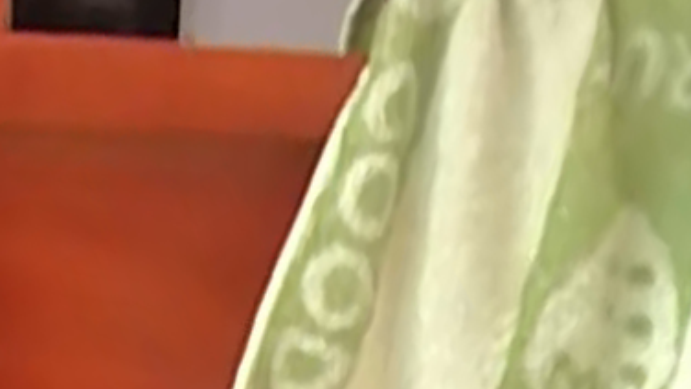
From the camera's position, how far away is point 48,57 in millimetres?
528

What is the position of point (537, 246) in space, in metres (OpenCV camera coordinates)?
(0.073, 0.020, 0.545)

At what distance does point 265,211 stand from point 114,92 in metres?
0.084

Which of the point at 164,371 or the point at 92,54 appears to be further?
the point at 164,371

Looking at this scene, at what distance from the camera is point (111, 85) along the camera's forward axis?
540 mm

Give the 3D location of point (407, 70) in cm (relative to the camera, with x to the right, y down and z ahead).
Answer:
(2.2, -4.6, 52.6)

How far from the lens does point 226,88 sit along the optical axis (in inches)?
21.99

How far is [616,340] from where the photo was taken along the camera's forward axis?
22.76 inches

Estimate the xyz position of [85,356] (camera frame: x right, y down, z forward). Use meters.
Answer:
(-0.109, 0.069, 0.572)

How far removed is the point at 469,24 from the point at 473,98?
28 mm

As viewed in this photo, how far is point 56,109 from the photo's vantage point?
0.535 m

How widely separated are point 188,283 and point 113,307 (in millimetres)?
34

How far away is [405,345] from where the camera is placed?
543mm

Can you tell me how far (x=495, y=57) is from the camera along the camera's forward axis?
21.03 inches

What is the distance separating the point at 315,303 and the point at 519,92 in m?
0.111

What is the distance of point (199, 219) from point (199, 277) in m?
0.026

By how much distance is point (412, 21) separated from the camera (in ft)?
1.717

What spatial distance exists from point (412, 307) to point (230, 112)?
10.8 cm

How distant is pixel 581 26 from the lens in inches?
21.18
